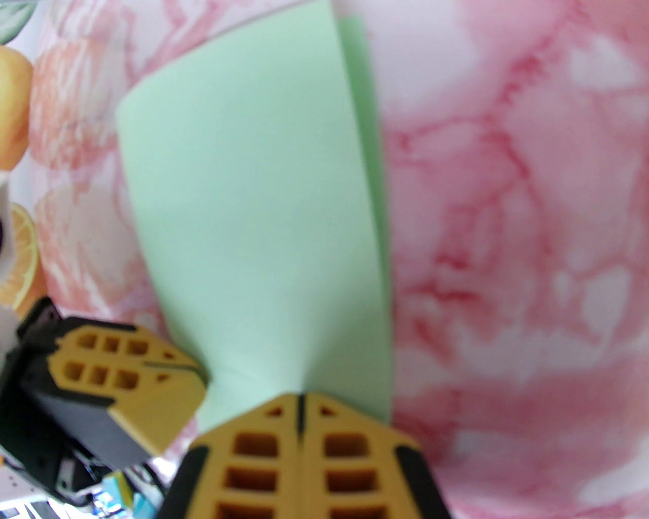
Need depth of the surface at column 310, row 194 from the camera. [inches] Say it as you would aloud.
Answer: three inches
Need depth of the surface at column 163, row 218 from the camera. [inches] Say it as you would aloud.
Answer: five inches
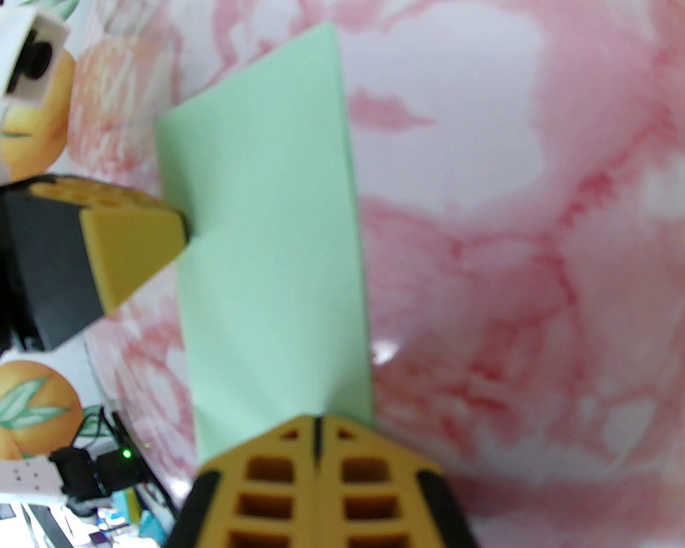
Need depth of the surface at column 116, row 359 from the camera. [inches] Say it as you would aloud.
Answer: twelve inches
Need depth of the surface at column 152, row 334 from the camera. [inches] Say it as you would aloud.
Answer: eight inches
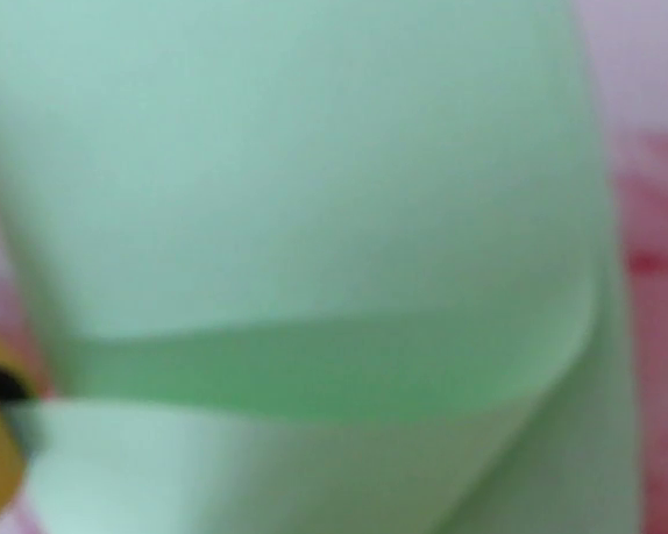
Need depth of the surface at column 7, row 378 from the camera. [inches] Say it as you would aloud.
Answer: four inches
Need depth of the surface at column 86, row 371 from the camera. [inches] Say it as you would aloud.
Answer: five inches
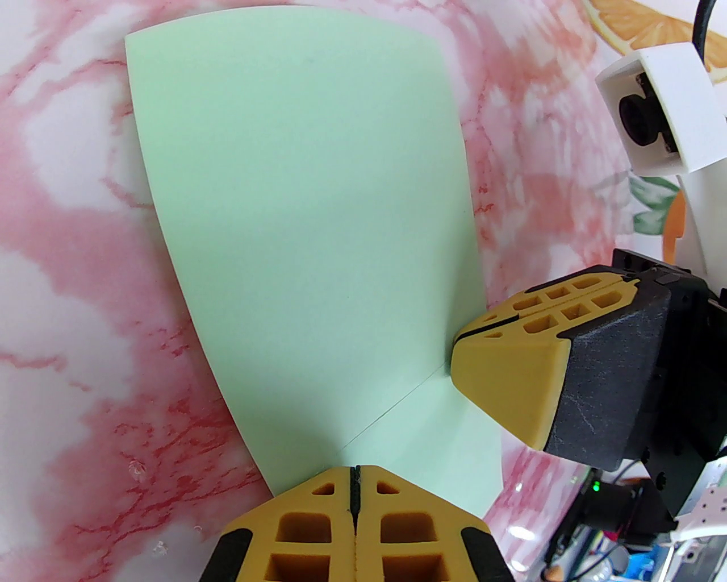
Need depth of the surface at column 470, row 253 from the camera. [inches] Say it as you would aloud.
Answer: five inches
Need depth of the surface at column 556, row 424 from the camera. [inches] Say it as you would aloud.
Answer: four inches
